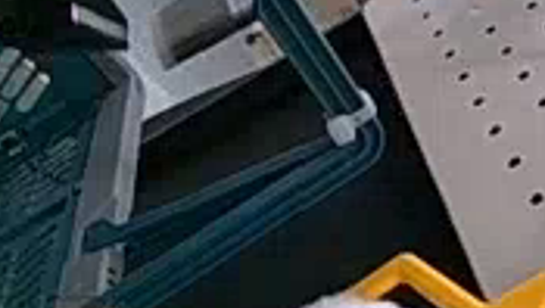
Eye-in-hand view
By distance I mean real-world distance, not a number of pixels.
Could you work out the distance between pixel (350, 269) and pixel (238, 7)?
0.197 m.
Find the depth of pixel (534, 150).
0.310 m.
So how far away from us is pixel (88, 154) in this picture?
0.336 m.
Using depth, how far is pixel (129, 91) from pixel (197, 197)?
0.121 m.
